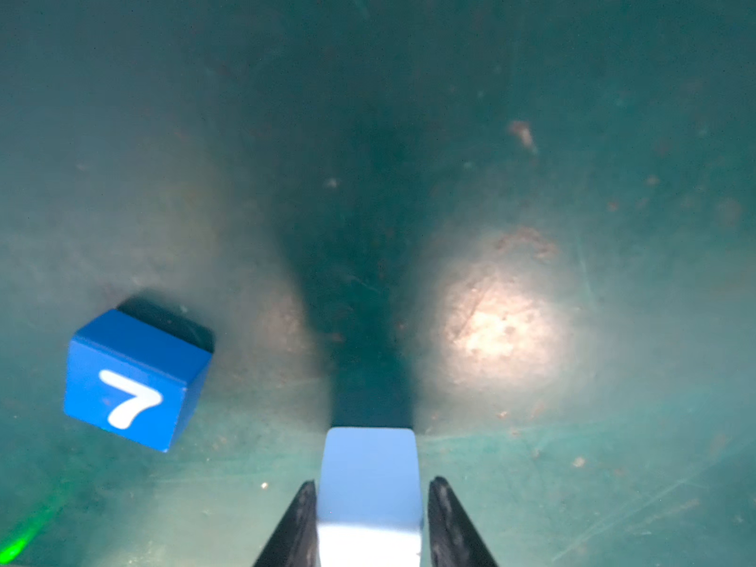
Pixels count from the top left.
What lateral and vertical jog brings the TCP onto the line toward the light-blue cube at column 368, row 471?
right by 0 mm / up by 7 mm

